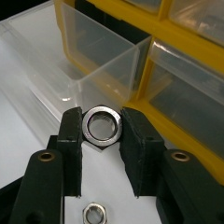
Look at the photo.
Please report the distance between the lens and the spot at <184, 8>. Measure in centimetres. 15.2 centimetres.
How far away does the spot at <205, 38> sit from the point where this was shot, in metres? 0.152 metres.
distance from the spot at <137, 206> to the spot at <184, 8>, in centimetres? 17.0 centimetres.
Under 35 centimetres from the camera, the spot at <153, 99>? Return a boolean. True
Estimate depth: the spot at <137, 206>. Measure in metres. 0.194 metres.
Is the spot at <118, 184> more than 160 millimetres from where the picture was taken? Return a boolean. True
